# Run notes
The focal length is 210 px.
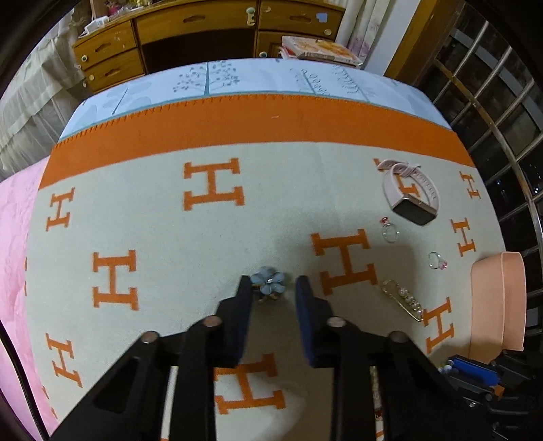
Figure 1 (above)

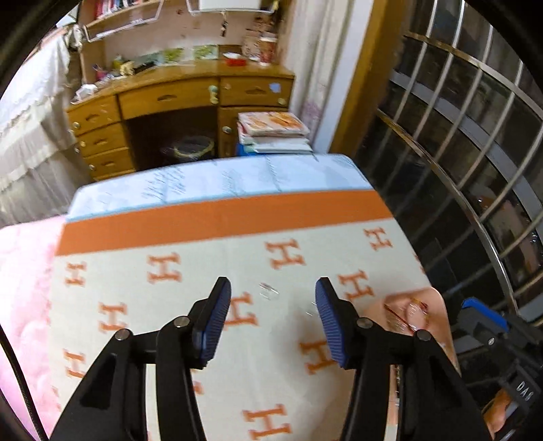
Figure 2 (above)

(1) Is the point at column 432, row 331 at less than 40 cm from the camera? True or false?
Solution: True
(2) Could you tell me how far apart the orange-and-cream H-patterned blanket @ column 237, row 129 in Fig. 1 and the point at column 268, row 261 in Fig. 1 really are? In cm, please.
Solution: About 12.3 cm
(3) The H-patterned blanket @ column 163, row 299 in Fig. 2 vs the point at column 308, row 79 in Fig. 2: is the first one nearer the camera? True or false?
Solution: True
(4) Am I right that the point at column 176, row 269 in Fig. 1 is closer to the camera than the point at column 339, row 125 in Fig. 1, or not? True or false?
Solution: True
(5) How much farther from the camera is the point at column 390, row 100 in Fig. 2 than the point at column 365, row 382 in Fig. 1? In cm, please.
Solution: 54.3 cm
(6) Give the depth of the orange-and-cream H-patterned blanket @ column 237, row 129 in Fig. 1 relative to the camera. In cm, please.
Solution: About 17.5 cm
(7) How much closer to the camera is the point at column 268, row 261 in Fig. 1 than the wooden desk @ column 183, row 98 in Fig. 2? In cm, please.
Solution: 61.8 cm
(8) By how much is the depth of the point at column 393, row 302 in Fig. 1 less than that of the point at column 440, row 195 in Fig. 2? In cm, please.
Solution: 34.3 cm
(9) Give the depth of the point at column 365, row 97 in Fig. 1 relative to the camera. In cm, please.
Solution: About 22.4 cm
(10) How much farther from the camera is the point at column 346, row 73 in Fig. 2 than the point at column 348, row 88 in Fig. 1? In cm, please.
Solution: 44.2 cm
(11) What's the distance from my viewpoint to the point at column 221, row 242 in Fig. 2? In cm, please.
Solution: About 29.9 cm
